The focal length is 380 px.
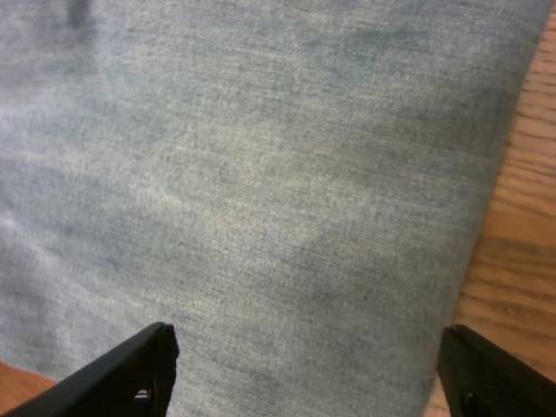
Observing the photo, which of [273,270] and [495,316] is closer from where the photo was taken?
[495,316]

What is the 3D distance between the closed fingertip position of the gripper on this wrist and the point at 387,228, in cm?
8.0

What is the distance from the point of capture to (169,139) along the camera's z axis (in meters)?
0.204

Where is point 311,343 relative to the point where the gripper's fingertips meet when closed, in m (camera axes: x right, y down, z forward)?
(0.009, 0.030, 0.085)

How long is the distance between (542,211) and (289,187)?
104mm

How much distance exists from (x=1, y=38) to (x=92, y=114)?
0.091 meters

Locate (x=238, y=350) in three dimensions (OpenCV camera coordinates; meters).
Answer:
(-0.020, 0.075, 0.200)

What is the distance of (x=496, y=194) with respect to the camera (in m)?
0.140

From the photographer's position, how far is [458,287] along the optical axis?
0.493 feet

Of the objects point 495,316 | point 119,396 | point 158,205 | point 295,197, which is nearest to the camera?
point 119,396

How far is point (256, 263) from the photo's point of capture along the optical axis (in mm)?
187

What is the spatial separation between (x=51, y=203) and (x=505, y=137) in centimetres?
25.8

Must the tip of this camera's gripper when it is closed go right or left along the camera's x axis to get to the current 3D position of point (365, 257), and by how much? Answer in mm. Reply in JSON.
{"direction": "right", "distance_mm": 31}

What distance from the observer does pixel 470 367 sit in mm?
75

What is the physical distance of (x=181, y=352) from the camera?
0.217 meters

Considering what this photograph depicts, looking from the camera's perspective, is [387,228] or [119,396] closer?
[119,396]

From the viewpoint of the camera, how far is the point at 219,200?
194mm

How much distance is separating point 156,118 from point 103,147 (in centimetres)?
4.3

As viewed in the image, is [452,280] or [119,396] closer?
[119,396]

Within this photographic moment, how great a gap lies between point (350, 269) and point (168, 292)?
0.108m

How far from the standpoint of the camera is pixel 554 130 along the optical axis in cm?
12.9

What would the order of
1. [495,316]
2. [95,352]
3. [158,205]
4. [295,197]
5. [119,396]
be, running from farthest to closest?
[95,352], [158,205], [295,197], [495,316], [119,396]

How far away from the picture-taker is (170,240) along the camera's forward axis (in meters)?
0.211

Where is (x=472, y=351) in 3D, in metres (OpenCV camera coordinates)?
(0.040, 0.030, 0.074)

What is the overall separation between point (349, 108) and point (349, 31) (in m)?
0.032

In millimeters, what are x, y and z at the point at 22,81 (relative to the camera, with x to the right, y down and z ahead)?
(-163, -82, 253)

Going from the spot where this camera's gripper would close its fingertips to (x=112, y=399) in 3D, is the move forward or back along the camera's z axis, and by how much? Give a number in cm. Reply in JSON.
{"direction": "back", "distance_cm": 2.6}
